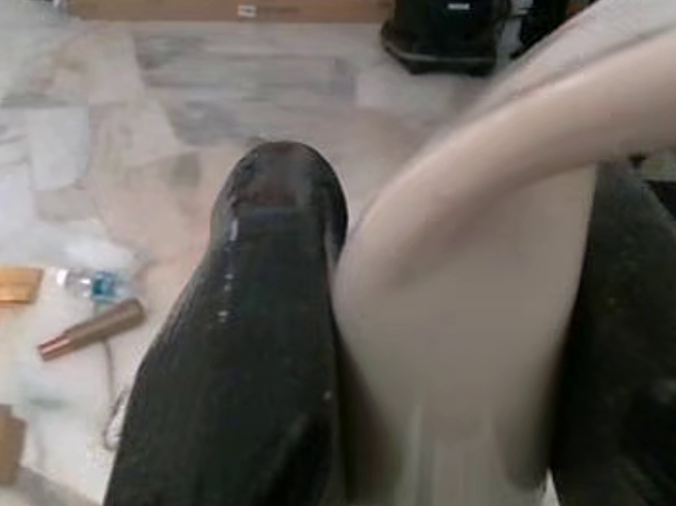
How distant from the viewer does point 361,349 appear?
69 mm

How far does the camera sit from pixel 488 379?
6.8cm

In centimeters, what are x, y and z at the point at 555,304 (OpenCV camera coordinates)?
(1.8, 0.4, 6.5)

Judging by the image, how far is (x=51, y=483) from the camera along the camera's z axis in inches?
38.51

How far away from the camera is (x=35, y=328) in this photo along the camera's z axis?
3.876 ft

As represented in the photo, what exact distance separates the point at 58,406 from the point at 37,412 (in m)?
0.027

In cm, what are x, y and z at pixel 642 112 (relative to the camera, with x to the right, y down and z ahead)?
(2.9, -1.4, 7.4)

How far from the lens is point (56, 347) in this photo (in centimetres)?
113.2

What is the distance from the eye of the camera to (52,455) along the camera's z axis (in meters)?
1.009

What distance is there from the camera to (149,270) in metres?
1.303

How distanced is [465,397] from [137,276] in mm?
1261

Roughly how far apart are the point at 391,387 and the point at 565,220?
0.070 ft

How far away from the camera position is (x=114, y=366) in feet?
3.711

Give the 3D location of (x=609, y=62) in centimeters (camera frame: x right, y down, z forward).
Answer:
(2.6, -1.9, 7.5)

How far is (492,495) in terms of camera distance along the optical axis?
0.078 m
